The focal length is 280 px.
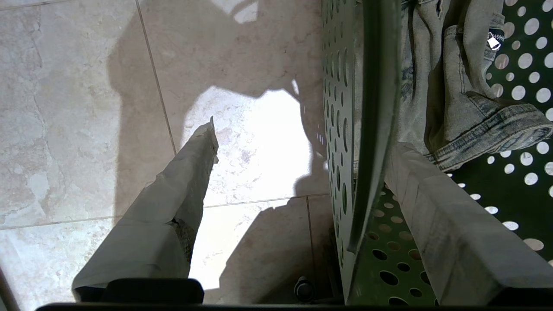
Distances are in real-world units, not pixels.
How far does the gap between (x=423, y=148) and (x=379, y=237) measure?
0.156 meters

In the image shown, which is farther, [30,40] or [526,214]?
[30,40]

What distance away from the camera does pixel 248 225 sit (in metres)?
0.488

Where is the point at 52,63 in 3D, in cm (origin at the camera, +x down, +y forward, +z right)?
(-14.5, 43.0, -34.5)

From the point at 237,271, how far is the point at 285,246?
0.105m

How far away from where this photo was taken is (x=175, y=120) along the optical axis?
1.435 ft

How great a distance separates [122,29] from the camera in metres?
0.410

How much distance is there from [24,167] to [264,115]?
1.398ft

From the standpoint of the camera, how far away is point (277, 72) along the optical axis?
1.345ft

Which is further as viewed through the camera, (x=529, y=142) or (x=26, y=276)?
(x=26, y=276)

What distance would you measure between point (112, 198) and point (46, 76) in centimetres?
21.6

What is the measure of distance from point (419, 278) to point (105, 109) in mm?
475

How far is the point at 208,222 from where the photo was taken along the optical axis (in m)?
0.491

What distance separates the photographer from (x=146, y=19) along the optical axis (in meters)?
0.403

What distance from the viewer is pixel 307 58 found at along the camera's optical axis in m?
0.401

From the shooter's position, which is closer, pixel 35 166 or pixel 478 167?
pixel 478 167

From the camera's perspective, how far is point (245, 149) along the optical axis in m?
0.446

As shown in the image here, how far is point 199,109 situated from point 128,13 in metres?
0.168

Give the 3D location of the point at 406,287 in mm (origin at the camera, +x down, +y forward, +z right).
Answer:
(110, 234, 110)

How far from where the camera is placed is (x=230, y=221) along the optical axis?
1.599ft

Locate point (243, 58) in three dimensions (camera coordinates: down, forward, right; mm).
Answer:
(-145, 407, -48)
